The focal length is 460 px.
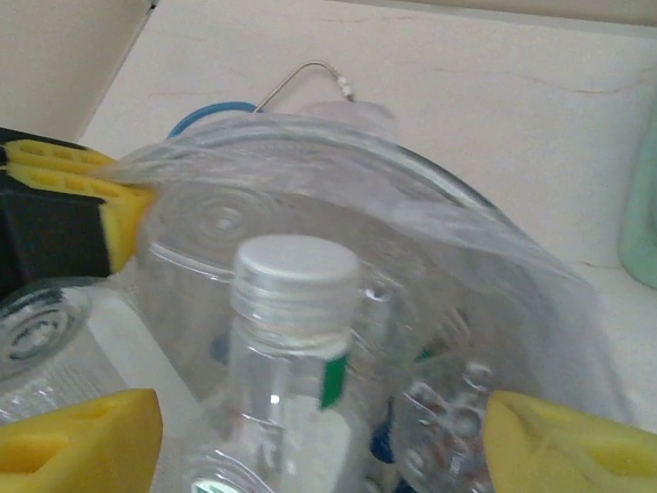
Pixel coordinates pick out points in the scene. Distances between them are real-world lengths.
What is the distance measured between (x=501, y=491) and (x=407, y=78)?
480mm

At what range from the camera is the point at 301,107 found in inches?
21.13

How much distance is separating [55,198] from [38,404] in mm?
74

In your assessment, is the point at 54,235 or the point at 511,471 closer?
the point at 511,471

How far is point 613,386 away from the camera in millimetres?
353

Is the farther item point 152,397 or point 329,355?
point 329,355

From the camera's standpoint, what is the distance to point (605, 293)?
1.258ft

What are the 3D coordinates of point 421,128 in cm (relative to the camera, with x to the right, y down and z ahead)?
(9.7, -12.3, 48.1)

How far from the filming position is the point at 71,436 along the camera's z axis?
70 millimetres

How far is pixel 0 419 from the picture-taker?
14.1 cm

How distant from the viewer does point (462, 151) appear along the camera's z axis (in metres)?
0.46

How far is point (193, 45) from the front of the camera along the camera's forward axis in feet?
2.06

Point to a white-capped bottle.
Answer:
(290, 354)

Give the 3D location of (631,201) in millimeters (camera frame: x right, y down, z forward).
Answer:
(248, -37, 377)

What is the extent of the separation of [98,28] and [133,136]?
0.717 ft

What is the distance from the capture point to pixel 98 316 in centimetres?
16.6

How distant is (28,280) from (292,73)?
445 mm

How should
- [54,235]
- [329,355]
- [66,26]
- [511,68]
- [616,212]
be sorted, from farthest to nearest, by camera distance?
[66,26], [511,68], [616,212], [54,235], [329,355]
